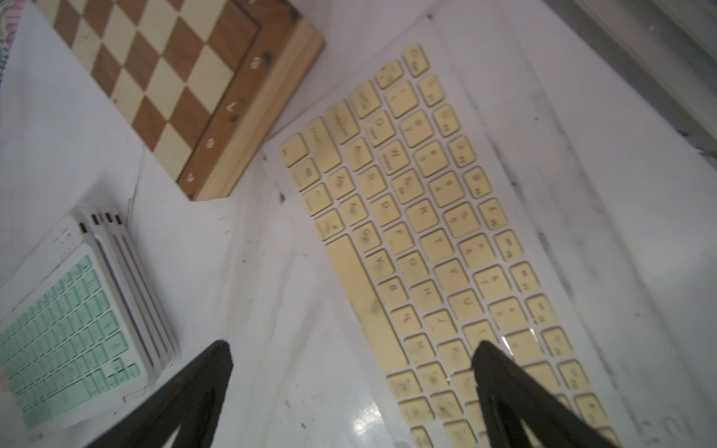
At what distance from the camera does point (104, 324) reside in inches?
8.05

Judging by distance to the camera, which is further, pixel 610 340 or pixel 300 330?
pixel 300 330

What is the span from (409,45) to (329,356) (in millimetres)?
189

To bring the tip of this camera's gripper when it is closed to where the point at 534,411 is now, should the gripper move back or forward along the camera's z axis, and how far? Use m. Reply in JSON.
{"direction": "back", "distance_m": 0.029}

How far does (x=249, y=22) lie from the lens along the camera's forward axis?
135 millimetres

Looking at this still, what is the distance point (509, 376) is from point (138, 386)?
0.266m

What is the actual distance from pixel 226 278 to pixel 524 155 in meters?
0.213

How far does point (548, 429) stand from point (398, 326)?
3.77 inches

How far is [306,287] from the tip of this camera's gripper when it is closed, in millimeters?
88

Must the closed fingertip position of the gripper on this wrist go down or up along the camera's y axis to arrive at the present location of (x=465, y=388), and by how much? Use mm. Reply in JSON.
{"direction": "down", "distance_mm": 42}

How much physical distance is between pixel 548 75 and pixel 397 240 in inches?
4.12

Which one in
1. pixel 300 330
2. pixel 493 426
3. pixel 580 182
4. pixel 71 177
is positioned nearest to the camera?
pixel 493 426

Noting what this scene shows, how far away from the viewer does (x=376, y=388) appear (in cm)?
16.6

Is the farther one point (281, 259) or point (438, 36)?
point (281, 259)

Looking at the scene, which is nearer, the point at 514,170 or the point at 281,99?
the point at 514,170

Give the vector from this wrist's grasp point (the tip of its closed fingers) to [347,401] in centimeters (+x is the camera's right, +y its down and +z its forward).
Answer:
(-0.2, 7.1, 8.0)

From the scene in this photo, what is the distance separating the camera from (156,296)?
0.227 meters

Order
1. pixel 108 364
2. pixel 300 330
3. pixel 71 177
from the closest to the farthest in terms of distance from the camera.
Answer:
pixel 300 330 → pixel 108 364 → pixel 71 177

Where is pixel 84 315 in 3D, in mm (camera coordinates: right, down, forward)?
(-227, 80, 214)

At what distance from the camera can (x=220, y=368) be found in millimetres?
90

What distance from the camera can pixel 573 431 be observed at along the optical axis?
0.057 metres

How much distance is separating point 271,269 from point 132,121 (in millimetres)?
136

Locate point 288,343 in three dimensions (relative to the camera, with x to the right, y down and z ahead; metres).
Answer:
(-0.046, 0.089, 0.187)

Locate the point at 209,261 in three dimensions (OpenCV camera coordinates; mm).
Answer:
(-114, 35, 203)

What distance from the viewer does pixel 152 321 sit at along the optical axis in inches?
8.45

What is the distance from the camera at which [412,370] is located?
0.155 metres

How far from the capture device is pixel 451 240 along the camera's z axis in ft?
0.458
